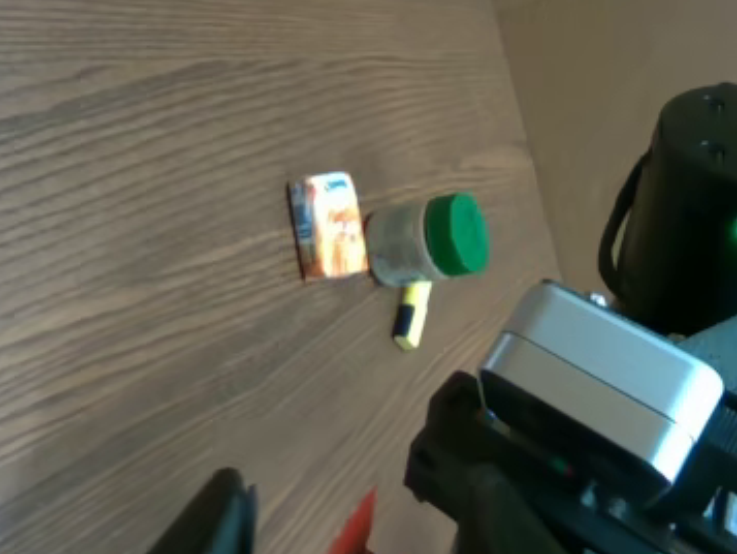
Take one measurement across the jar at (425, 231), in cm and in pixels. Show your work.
Real size ≈ 6.3 cm
Edges: (419, 200), (435, 279)
Size in the image = √((435 − 419)² + (279 − 200)²) = 81 px
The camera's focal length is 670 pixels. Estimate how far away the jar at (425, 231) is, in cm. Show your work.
Depth = focal length × real size / size in the image = 670 × 6.3 / 81 = 52.1 cm
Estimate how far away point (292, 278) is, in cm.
47.9
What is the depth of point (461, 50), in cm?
78.8
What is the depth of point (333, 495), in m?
0.477
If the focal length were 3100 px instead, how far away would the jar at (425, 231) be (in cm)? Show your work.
Depth = focal length × real size / size in the image = 3100 × 6.3 / 81 = 241.1 cm
